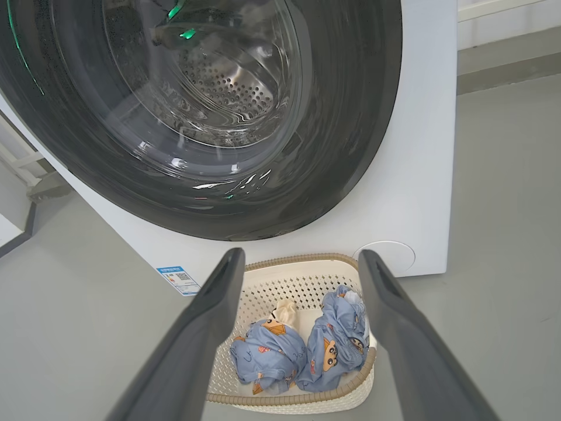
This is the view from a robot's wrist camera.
- Given the surface at (173,18) and the surface at (111,126), return the one closer to the camera.
= surface at (173,18)
- So which is further, the surface at (246,17) or the surface at (69,318)?
= surface at (69,318)
- For this image, determine the depth of the surface at (388,35). Answer in cm. Leave out the unit.
= 24.7
- Tell me the distance from the viewpoint to the surface at (467,52). Answer in cm. Leave out the unit.
= 103.6
- I want to know how far the surface at (333,315) is from the camera. Answer in cm. Leave out the unit.
= 43.8
- Report the point-to-point distance between the surface at (173,18) and the surface at (111,126). Answer in cm. Leave out the unit.
= 16.8
- In the actual world, the surface at (246,17) is how far from the surface at (69,318)? Answer in cm. Leave out the unit.
= 90.5
